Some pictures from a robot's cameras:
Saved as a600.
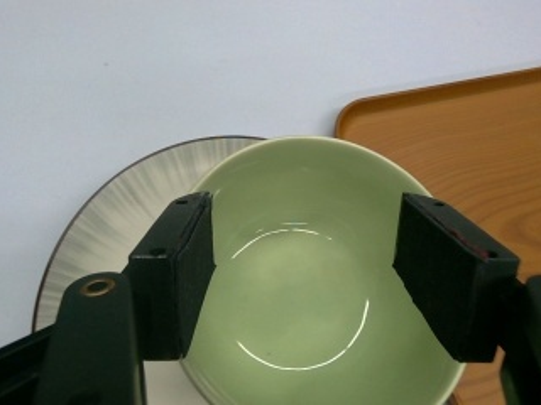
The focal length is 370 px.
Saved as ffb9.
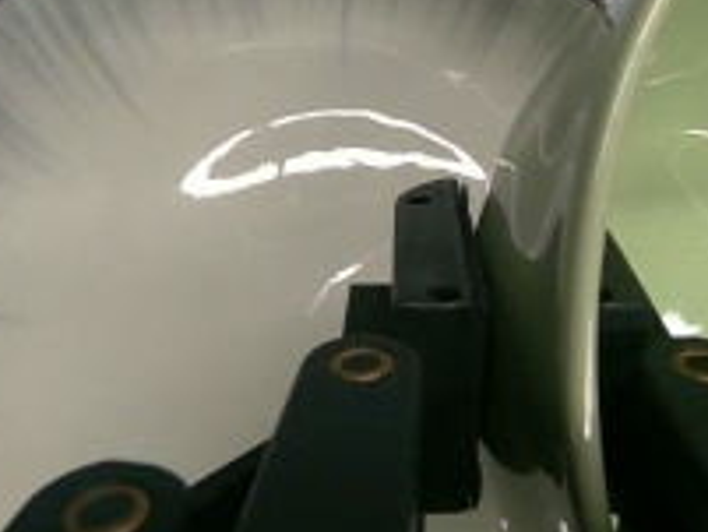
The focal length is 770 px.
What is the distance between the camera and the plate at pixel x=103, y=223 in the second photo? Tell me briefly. It's 152 millimetres away.
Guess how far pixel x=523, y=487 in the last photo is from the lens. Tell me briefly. About 83 millimetres.
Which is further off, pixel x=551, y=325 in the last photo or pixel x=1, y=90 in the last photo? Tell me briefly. Probably pixel x=1, y=90 in the last photo.
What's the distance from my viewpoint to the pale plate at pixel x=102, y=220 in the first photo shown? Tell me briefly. I'd say 186 millimetres.
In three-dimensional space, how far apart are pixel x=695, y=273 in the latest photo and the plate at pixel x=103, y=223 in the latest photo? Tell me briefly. ~118 millimetres
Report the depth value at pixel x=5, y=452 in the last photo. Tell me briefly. 141 millimetres or so.
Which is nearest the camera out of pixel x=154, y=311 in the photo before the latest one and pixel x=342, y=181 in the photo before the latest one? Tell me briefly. I'd say pixel x=154, y=311 in the photo before the latest one.
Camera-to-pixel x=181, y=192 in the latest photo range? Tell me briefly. Roughly 157 millimetres from the viewpoint.
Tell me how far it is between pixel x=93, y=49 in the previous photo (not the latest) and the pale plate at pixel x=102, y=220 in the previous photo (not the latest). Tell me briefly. About 140 millimetres.
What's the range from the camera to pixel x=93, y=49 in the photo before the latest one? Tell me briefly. Depth: 254 millimetres.
